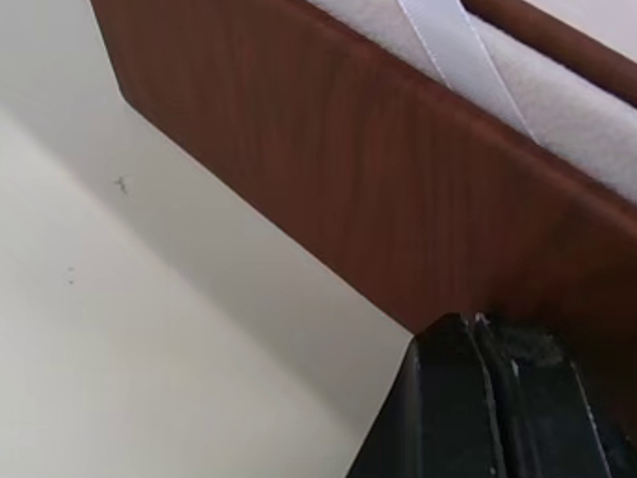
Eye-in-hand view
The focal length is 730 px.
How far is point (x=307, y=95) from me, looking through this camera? about 9.6 centimeters
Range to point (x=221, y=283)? about 12.9 centimeters
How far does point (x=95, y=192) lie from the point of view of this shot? about 14.1 centimeters
